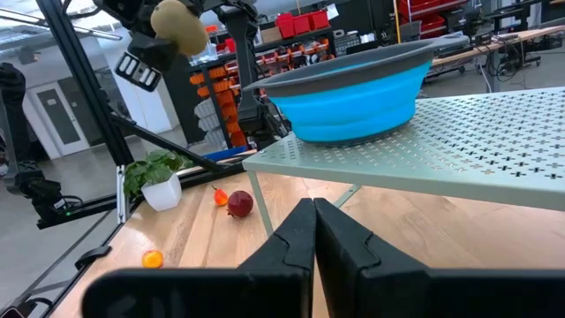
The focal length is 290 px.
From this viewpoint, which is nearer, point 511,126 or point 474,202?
point 511,126

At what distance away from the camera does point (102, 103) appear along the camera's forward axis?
26.62 inches

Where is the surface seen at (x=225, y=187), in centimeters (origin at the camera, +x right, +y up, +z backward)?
(-14.3, -6.5, -69.8)

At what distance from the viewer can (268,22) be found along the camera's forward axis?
220.7 cm

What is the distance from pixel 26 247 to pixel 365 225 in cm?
371.8

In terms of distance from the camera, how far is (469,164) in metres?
0.206

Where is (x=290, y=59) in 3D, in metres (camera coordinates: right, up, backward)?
(0.049, 0.810, -2.278)

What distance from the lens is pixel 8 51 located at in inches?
163.60

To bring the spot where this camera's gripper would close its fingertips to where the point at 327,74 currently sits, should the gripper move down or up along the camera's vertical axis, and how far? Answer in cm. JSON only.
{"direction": "up", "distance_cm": 9.3}

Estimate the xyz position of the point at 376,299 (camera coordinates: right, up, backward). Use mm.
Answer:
(16, -24, -49)

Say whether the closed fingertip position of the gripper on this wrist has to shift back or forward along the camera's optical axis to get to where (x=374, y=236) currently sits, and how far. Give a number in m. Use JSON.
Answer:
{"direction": "back", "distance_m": 0.036}

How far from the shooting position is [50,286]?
207.1 cm

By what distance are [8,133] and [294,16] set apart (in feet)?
6.441

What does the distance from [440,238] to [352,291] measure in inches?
13.90

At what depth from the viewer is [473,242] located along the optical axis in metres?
0.335

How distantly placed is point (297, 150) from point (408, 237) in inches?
7.46

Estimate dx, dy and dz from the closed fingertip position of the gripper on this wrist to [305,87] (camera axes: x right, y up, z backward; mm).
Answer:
(9, 86, -150)

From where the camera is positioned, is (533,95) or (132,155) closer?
(533,95)

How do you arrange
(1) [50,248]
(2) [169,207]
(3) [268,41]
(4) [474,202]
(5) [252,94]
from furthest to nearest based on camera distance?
(1) [50,248]
(3) [268,41]
(5) [252,94]
(2) [169,207]
(4) [474,202]

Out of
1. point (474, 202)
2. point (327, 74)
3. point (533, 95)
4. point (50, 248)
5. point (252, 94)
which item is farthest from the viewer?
point (50, 248)

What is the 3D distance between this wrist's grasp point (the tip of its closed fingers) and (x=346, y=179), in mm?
148

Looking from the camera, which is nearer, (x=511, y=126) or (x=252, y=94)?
(x=511, y=126)

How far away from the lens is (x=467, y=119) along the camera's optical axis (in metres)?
0.286

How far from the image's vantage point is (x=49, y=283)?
2.126 m

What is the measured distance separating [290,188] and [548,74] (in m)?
4.111

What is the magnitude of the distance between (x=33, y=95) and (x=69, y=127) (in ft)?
2.110

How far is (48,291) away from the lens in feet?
6.625
